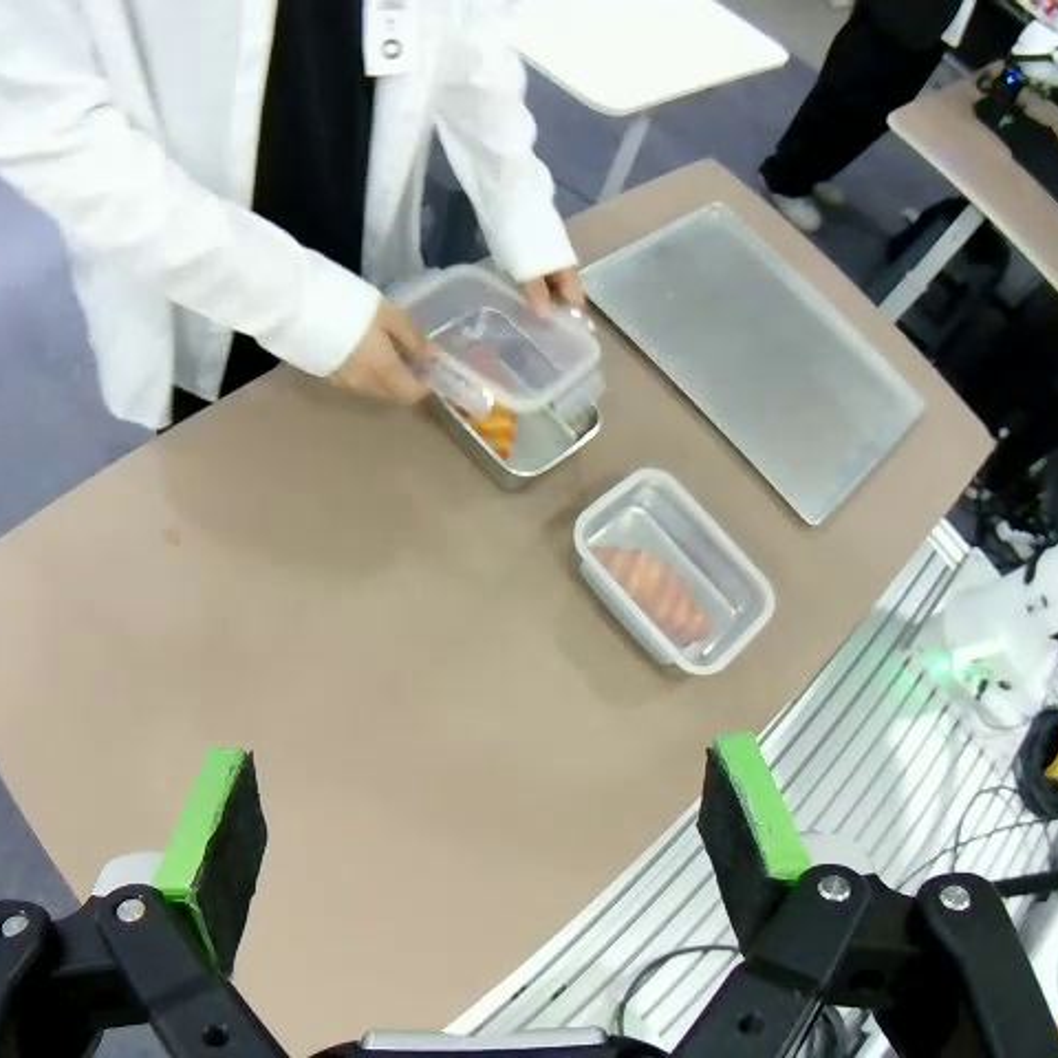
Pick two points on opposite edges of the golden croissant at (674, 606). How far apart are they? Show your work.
Real size ≈ 11.8 cm
Edges: (622, 549), (704, 638)
Size in pixels = √((704 − 622)² + (638 − 549)²) = 121 px
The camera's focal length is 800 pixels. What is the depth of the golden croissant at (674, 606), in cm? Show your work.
Depth = focal length × real size ÷ size in pixels = 800 × 11.8 ÷ 121 = 78.0 cm
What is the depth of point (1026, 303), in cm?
191.1
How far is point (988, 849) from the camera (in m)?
0.871
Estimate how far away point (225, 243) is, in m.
0.570
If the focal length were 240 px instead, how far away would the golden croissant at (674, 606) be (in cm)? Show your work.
Depth = focal length × real size ÷ size in pixels = 240 × 11.8 ÷ 121 = 23.4 cm
